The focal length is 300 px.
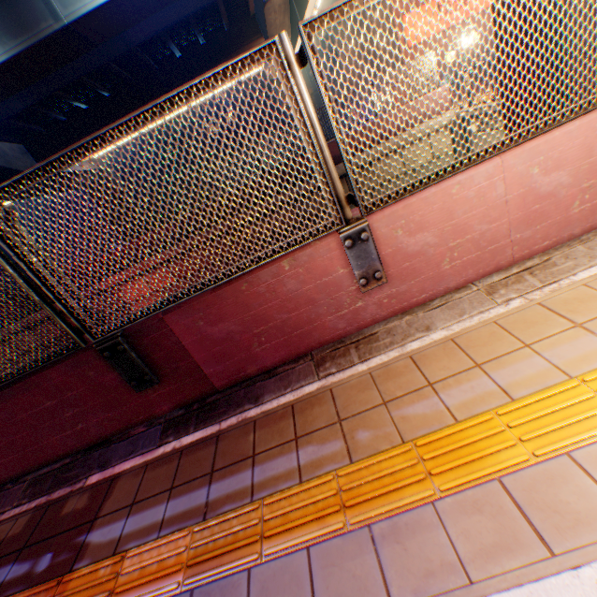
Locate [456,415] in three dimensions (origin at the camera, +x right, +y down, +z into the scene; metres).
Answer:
(0.96, 0.72, 1.83)

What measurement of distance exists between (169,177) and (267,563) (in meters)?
46.7

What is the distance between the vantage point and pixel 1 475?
125 inches

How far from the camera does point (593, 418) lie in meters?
1.52

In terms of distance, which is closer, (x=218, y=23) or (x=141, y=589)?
(x=141, y=589)

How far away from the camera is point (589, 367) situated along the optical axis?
1740 millimetres

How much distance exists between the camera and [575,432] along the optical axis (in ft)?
4.93

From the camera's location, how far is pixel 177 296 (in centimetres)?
234

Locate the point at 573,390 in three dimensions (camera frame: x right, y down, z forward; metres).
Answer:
(1.53, 0.51, 1.67)

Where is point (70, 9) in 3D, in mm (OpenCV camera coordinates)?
(-7363, -9330, 9684)

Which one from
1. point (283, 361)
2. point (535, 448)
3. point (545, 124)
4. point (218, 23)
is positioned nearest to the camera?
point (535, 448)

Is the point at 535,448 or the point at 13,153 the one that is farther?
the point at 13,153

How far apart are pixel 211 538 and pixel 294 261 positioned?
195cm

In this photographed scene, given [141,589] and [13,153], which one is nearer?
[141,589]

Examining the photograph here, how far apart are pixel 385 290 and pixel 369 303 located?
18 cm

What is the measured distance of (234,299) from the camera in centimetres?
258

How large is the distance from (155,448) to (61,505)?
2.97 feet

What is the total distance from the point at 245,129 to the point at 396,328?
43897mm

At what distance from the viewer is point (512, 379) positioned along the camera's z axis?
1.87 meters

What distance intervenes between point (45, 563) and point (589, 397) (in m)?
3.74

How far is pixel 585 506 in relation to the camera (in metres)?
1.27

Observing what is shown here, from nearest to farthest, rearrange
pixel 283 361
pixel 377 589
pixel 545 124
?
pixel 377 589 < pixel 545 124 < pixel 283 361

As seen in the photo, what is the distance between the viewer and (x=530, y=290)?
2417 millimetres
